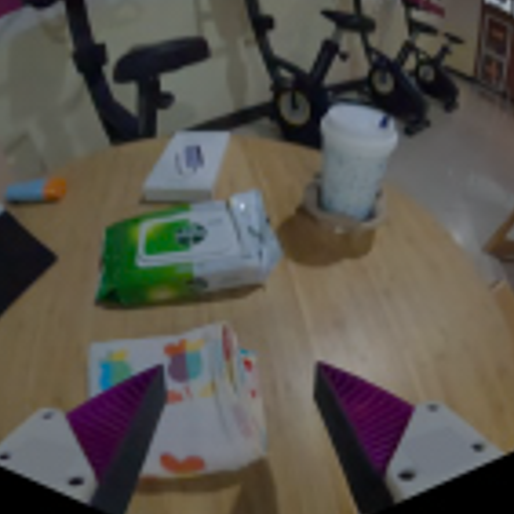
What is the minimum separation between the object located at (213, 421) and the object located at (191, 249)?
0.066 m

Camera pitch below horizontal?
48°

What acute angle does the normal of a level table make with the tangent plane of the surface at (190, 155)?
89°

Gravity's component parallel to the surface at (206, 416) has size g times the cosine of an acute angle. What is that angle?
83°

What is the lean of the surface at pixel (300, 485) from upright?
90°

